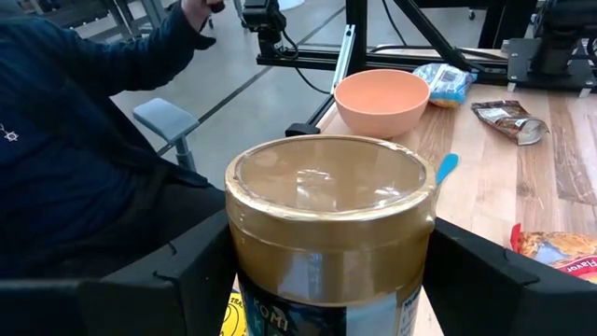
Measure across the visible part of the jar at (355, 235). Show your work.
Real span ~ 4.9 cm
Endpoints: (233, 235), (428, 235)
Span in the image = 428 - 233 = 195 px
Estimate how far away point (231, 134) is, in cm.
214.3
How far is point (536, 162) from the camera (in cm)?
42.2
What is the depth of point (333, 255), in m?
0.065
